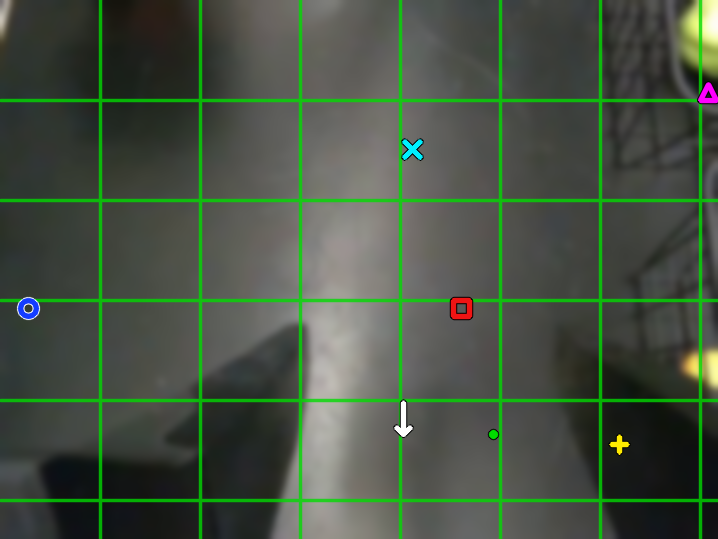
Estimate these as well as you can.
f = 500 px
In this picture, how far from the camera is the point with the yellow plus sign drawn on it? 7.9 cm
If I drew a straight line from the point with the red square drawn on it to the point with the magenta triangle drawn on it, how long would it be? 25.0 cm
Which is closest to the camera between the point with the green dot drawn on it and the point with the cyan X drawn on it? The point with the green dot drawn on it
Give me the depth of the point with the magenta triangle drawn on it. 35.2 cm
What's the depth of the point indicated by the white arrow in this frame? 31.4 cm
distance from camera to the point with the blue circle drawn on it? 35.9 cm
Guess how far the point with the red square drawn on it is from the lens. 33.1 cm
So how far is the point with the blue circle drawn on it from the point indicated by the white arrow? 27.0 cm
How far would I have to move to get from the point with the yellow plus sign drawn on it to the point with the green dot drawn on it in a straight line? 24.5 cm
